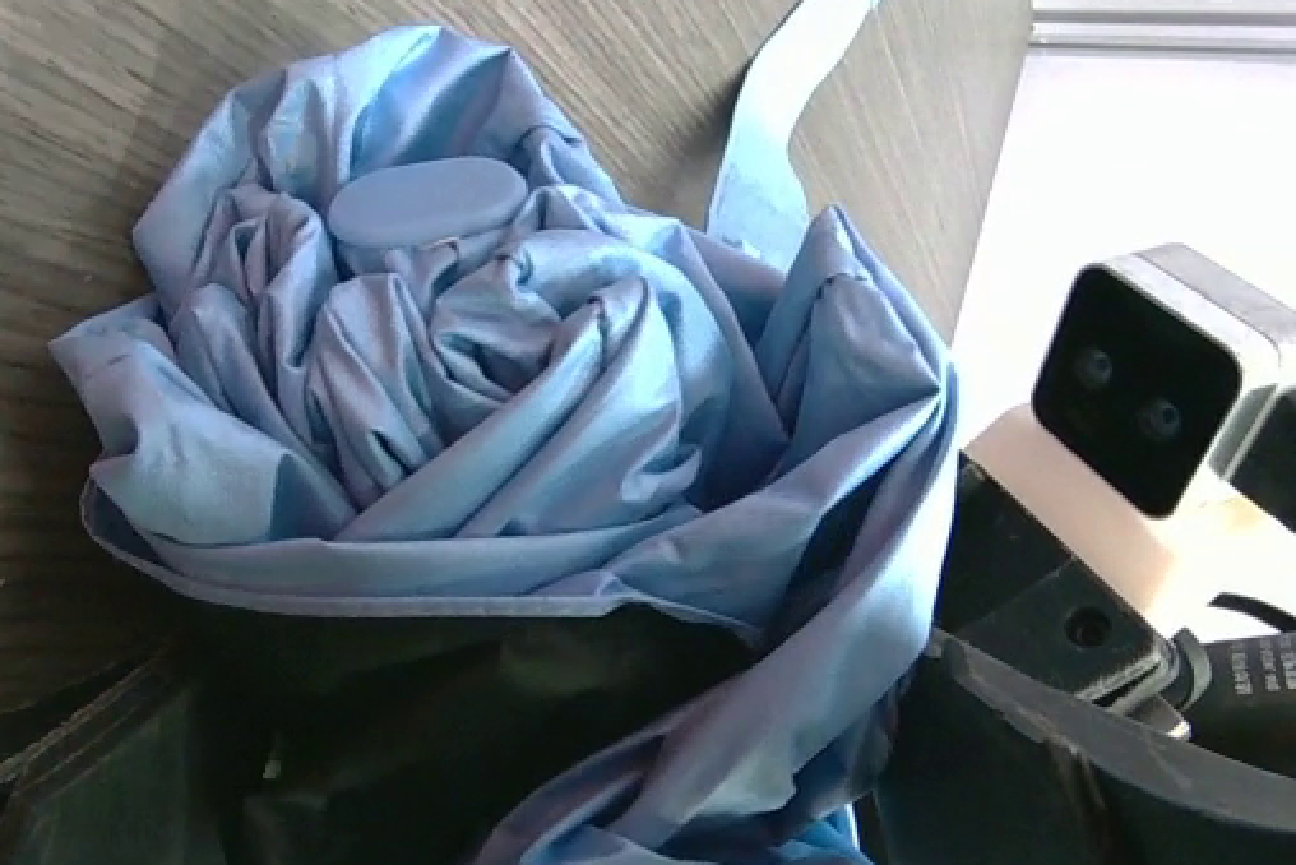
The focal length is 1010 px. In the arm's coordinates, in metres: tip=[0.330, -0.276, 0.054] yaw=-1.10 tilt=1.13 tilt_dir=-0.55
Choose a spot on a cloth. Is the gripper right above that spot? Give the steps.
Cloth: pixel (585, 406)
Spot straight below the gripper: (340, 562)
Error right in the image: about -0.025 m (measured parallel to the ground, though from here the point appears right of the landing spot)
Error up in the image: about 0.043 m
Image right, in the arm's axes = (cos(yaw), sin(yaw)) = (cos(-1.10), sin(-1.10)) = (0.454, -0.891)
Image up, in the arm's axes = (-sin(yaw), cos(yaw)) = (0.891, 0.454)
Move = error right * image right + error up * image up = -0.025 * (0.454, -0.891) + 0.043 * (0.891, 0.454) = (0.027, 0.042) m
Target = tip + move = (0.330, -0.276) + (0.027, 0.042) = (0.357, -0.234) m
Distance to move = sqrt(0.027^2 + 0.042^2) = 0.050 m
Lined up (within 0.02 m)? 0.050 >= 0.02, so no
